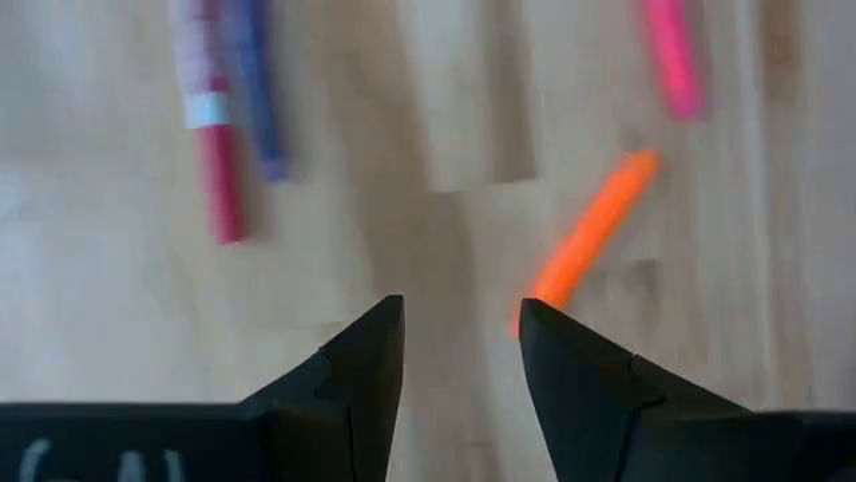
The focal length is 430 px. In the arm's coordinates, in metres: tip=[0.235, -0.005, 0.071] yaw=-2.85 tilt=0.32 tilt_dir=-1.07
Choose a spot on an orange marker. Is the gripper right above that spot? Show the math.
Orange marker: pixel (605, 214)
Spot straight below the gripper: (468, 285)
Error right in the picture ≈ 0.053 m
Error up in the picture ≈ 0.028 m
Picture right, in the arm's axes = (cos(yaw), sin(yaw)) = (cos(-2.85), sin(-2.85)) = (-0.958, -0.287)
Picture up, in the arm's axes = (-sin(yaw), cos(yaw)) = (0.287, -0.958)
Move = error right * picture right + error up * picture up = 0.053 * (-0.958, -0.287) + 0.028 * (0.287, -0.958) = (-0.043, -0.042) m
New position = tip + move = (0.235, -0.005) + (-0.043, -0.042) = (0.192, -0.047) m
Distance to move = sqrt((-0.043)^2 + (-0.042)^2) = 0.060 m
Lined up (within 0.02 m)? 0.060 >= 0.02, so no
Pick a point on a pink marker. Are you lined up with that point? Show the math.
Pink marker: pixel (676, 78)
Spot straight below the gripper: (468, 285)
Error right in the picture ≈ 0.080 m
Error up in the picture ≈ 0.082 m
Picture right, in the arm's axes = (cos(yaw), sin(yaw)) = (cos(-2.85), sin(-2.85)) = (-0.958, -0.287)
Picture up, in the arm's axes = (-sin(yaw), cos(yaw)) = (0.287, -0.958)
Move = error right * picture right + error up * picture up = 0.080 * (-0.958, -0.287) + 0.082 * (0.287, -0.958) = (-0.053, -0.102) m
New position = tip + move = (0.235, -0.005) + (-0.053, -0.102) = (0.182, -0.107) m
Distance to move = sqrt((-0.053)^2 + (-0.102)^2) = 0.115 m
Lined up (within 0.02 m)? 0.115 >= 0.02, so no
